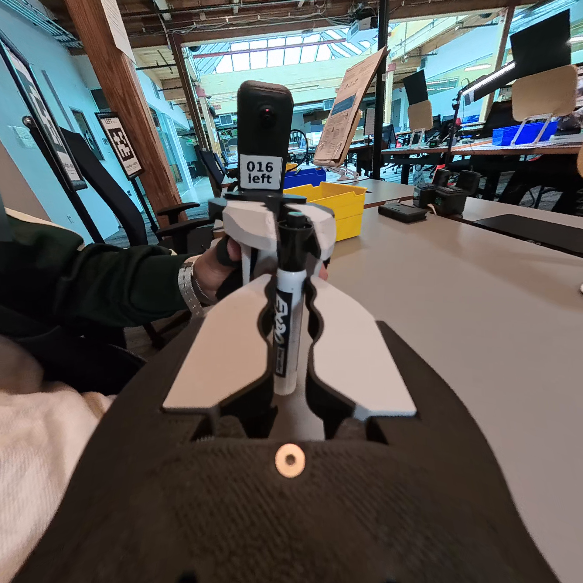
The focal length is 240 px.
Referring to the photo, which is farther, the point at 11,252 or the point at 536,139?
the point at 536,139

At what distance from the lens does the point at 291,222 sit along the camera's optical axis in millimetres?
120

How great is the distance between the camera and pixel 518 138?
163.3cm

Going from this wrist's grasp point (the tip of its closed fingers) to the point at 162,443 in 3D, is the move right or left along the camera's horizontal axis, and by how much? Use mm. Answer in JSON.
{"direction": "left", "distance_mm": 30}

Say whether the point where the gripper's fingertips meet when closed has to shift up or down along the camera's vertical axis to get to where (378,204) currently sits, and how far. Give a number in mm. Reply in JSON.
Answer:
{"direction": "up", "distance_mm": 275}

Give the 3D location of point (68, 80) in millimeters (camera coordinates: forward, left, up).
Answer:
(4139, 3769, 3569)

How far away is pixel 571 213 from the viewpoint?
1.414 metres

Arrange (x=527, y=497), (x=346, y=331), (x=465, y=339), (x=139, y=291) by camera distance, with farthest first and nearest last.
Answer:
(x=139, y=291) > (x=465, y=339) > (x=527, y=497) > (x=346, y=331)

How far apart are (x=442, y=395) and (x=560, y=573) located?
156mm

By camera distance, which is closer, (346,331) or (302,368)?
(346,331)

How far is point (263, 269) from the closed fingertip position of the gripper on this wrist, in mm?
48

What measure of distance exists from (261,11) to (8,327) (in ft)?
21.871

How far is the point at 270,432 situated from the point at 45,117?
881 mm

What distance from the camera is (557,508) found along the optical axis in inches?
5.63

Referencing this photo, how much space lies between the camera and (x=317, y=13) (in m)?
4.647

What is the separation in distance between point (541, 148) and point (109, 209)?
18.423 feet

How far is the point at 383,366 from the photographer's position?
77 millimetres

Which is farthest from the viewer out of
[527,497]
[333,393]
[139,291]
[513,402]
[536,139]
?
[536,139]

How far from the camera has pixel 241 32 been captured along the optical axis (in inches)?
181.57

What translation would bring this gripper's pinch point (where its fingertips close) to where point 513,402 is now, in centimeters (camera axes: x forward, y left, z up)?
(5.3, -18.1, -9.7)

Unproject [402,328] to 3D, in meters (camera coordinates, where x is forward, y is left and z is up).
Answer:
(0.290, -0.132, -0.044)

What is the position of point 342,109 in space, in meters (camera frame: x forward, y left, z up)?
(1.164, -0.242, 0.865)

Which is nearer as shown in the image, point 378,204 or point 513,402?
point 513,402

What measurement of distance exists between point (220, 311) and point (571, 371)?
0.995 ft

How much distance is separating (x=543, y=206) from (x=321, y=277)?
3.380 metres

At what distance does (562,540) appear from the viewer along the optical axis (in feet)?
0.434

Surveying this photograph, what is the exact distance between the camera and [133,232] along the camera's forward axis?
100.7 centimetres
